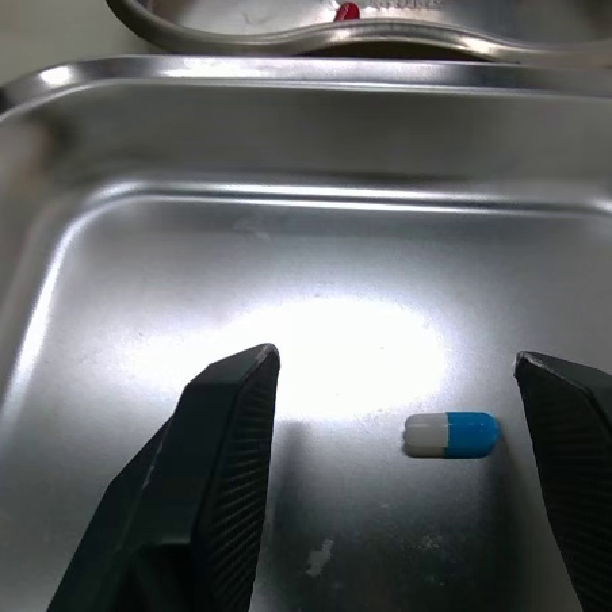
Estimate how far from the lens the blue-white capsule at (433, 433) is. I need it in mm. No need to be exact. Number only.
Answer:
116
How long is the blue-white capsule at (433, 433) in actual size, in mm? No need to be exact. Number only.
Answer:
20
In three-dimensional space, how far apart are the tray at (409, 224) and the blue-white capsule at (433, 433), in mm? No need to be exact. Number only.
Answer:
57
